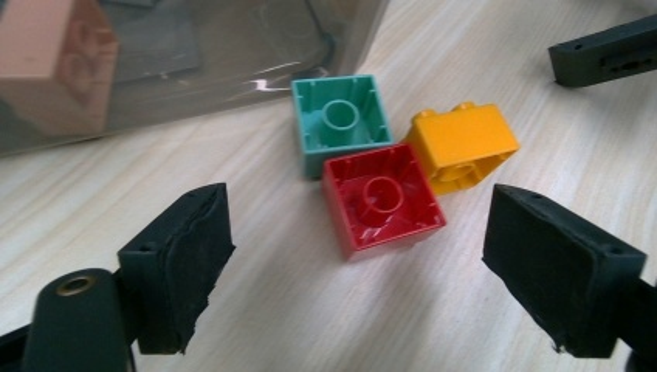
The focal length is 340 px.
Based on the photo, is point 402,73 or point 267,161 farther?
point 402,73

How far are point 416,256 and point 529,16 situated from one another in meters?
0.159

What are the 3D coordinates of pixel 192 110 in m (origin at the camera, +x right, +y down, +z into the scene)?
(-0.056, -0.031, 0.138)

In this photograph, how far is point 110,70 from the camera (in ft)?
0.443

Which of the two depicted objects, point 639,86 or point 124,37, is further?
point 639,86

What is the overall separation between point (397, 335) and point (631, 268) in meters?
0.072

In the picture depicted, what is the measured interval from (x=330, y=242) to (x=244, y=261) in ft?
0.105

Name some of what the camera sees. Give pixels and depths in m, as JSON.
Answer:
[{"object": "green brick", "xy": [343, 121], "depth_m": 0.130}, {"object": "red brick", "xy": [381, 199], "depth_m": 0.117}, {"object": "orange brick", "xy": [462, 144], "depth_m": 0.111}]

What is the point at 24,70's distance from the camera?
0.098m

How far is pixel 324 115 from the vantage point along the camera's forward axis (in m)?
0.122

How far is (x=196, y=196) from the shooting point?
8.4 centimetres

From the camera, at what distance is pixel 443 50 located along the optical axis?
171 mm

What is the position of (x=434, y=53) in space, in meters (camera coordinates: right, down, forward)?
(0.054, -0.067, 0.170)

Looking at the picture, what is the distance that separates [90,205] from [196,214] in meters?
0.074

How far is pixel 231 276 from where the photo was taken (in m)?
0.117

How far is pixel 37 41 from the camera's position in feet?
0.342

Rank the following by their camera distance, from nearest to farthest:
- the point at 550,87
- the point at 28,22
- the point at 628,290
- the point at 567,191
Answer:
the point at 628,290 < the point at 28,22 < the point at 567,191 < the point at 550,87

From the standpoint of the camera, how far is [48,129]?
11.9 centimetres
